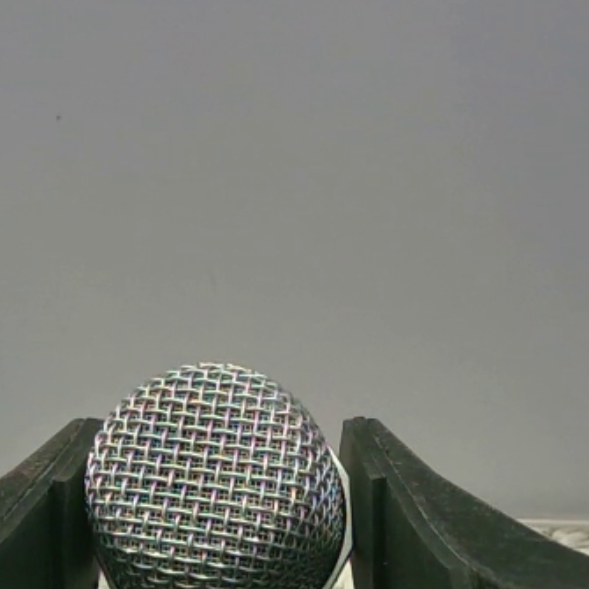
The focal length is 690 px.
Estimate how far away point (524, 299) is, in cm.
59.3
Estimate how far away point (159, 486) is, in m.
0.110
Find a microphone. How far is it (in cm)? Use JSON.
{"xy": [215, 482], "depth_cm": 10.8}
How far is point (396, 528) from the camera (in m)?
0.098
